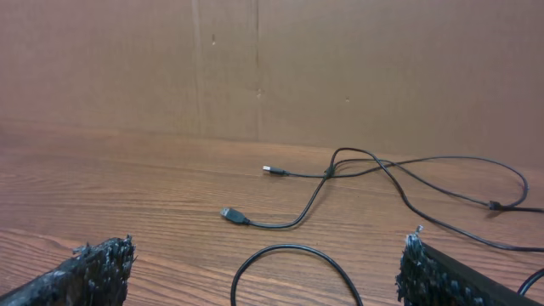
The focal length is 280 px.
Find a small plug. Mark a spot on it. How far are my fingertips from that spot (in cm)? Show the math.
Where the fingertips would meet: pixel (269, 253), depth ≈ 9.5 cm
Small plug: pixel (231, 213), depth ≈ 39.6 cm
Forward = object depth - fingertip depth = 39.6 - 9.5 = 30.1 cm
Right of the fingertips ≈ -5.4 cm
Down from the fingertips ≈ 5.4 cm
Total distance = √(forward² + right² + down²) = √(30.1² + (-5.4)² + 5.4²) = 31.1 cm
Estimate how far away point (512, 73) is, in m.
0.497
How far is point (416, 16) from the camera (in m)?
0.497
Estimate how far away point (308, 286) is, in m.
0.298
